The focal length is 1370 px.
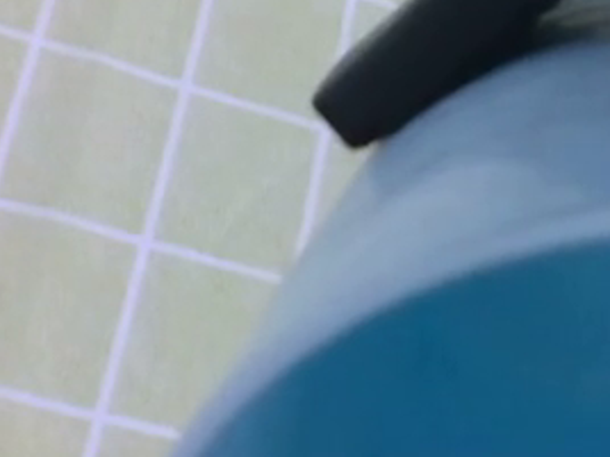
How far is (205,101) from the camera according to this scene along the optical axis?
0.34 meters

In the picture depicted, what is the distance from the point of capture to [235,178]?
0.33m

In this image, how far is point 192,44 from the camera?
0.34m

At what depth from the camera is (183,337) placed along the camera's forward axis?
31.5 centimetres

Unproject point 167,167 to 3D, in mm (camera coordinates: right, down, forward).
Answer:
(-32, -14, 330)

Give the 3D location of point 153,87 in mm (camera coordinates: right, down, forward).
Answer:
(-36, -34, 337)

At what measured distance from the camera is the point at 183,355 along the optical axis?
313 millimetres

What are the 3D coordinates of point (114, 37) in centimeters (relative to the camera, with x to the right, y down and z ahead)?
(-4.5, -4.6, 33.9)

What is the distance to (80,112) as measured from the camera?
1.079 ft

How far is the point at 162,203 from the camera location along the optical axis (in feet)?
1.07

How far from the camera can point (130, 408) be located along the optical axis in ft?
1.00

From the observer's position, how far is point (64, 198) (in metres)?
0.32
